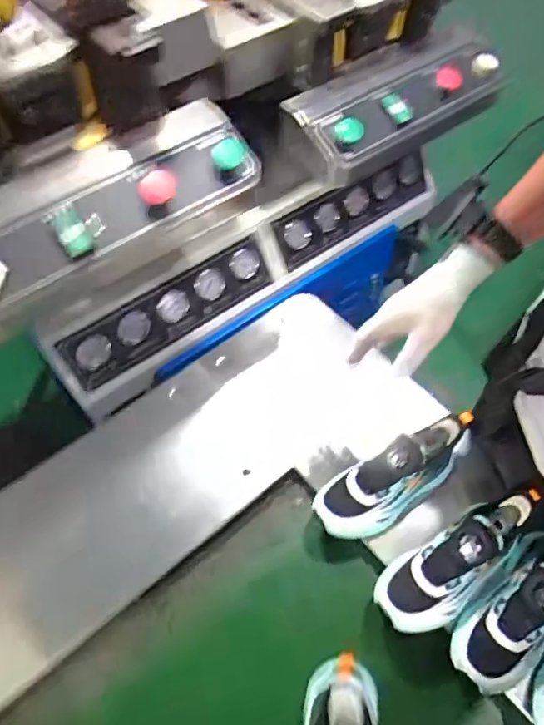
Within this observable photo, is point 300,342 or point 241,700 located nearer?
point 241,700

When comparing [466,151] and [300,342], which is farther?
[466,151]

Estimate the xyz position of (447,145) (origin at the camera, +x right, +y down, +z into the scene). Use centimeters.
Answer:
(38.7, -47.9, 115.1)

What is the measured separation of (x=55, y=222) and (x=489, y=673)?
0.725 metres

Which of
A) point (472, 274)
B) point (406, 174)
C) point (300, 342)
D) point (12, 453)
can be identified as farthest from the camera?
point (12, 453)

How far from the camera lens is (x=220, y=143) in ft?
2.321

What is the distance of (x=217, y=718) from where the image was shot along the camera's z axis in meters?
0.648

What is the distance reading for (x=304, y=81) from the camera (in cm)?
91.4

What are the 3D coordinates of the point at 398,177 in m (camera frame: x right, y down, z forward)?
(0.277, -0.407, 1.146)

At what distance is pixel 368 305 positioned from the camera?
1341mm

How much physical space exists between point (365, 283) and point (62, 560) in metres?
0.885

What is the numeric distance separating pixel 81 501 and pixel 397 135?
30.57 inches

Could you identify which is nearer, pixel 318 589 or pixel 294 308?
pixel 318 589

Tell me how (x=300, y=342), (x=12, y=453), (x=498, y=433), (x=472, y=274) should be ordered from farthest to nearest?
(x=12, y=453) → (x=300, y=342) → (x=498, y=433) → (x=472, y=274)

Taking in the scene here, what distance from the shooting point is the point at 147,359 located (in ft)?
3.153

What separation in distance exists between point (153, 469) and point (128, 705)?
0.301m

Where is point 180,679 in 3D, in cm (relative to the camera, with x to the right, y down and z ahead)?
(-11.4, 39.7, 65.1)

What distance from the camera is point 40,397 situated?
1.420 meters

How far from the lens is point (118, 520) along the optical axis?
768 millimetres

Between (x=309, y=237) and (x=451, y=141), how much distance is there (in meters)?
0.392

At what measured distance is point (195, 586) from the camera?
0.687 metres

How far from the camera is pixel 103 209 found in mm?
671

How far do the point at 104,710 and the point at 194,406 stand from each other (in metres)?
0.405
